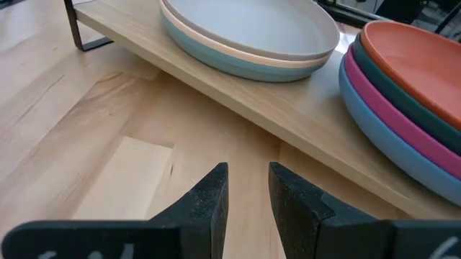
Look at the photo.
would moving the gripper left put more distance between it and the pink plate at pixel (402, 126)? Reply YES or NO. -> YES
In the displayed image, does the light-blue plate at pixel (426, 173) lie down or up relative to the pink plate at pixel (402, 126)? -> down
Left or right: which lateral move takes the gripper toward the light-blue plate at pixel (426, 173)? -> right
